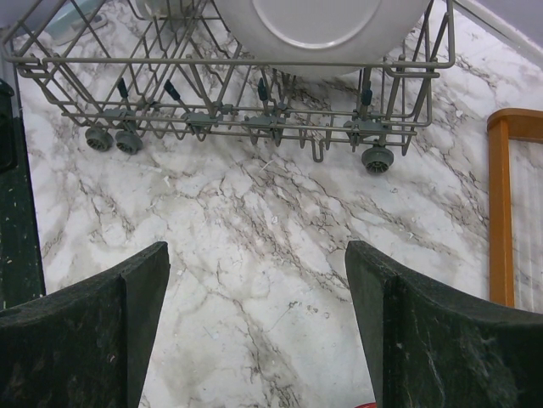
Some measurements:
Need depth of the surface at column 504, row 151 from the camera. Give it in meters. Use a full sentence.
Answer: The camera's distance to the surface at column 504, row 151 comes out to 0.368 m.
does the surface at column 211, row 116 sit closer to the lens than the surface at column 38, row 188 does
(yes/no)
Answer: yes
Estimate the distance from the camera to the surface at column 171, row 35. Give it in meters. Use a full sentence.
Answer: The surface at column 171, row 35 sits 0.581 m from the camera.
